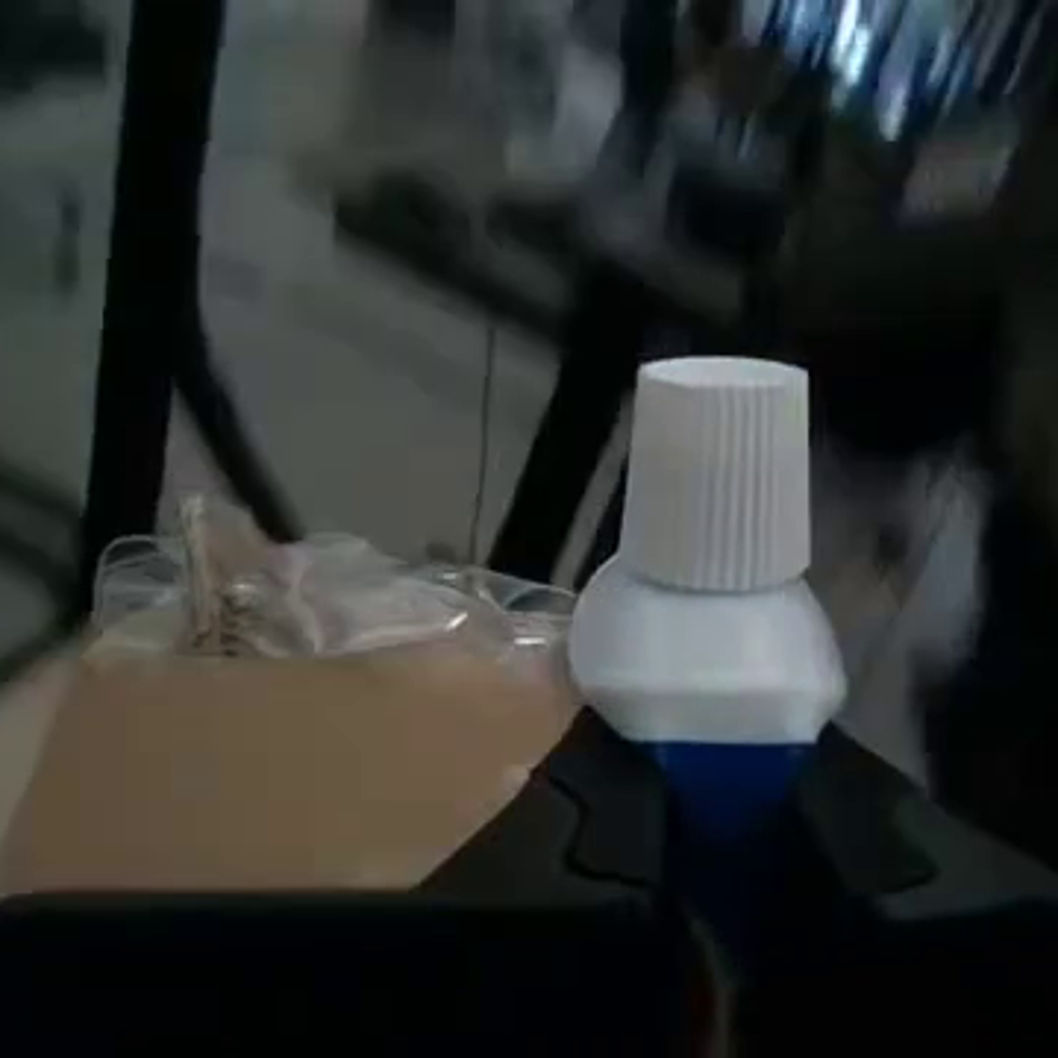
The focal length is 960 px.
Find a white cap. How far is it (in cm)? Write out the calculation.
Pixel: (718, 512)
Edges: (714, 360), (714, 589)
Apparent span = 589 - 360 = 229 px
Real span ~ 2.1 cm
Distance = focal length * real span / apparent span = 960 * 2.1 / 229 = 8.8 cm
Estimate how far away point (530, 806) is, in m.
0.07
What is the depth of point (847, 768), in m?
0.08
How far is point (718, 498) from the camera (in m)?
0.08
